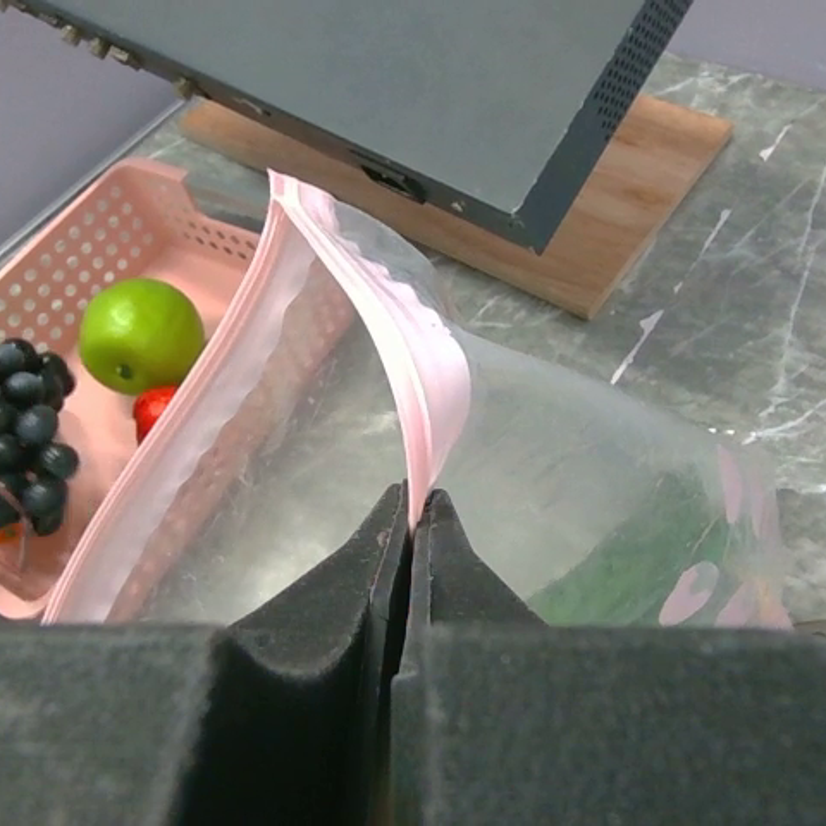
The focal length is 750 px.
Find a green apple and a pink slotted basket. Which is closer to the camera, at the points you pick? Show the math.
Green apple: pixel (140, 334), depth ≈ 47.5 cm
Pink slotted basket: pixel (129, 233), depth ≈ 57.4 cm
Comparison: 47.5 < 57.4
Closer to the camera: green apple
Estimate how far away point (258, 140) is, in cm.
65.9
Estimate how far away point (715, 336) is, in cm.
49.8
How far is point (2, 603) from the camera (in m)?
0.436
